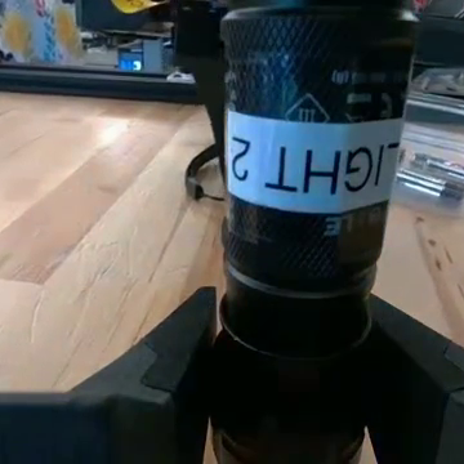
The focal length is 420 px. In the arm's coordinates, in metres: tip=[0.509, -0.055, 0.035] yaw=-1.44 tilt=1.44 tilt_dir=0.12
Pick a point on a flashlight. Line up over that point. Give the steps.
Flashlight: at (316, 168)
Where the gripper would land: (265, 421)
Offset right in the picture: about -0.002 m
Offset up in the picture: about -0.029 m (measured in the arm's xy plane; from this camera angle, the point appears above the landing spot)
Picture right, in the arm's axes = (cos(yaw), sin(yaw)) = (cos(-1.44), sin(-1.44)) = (0.130, -0.991)
Picture up, in the arm's axes = (-sin(yaw), cos(yaw)) = (0.991, 0.130)
Move = offset right * picture right + offset up * picture up = -0.002 * (0.130, -0.991) + (-0.029) * (0.991, 0.130) = (-0.029, -0.002) m
Target = tip + move = (0.509, -0.055) + (-0.029, -0.002) = (0.480, -0.057) m
Distance to move = sqrt((-0.029)^2 + (-0.002)^2) = 0.029 m
Lined up before moving (within 0.02 m)? 0.029 >= 0.02, so no
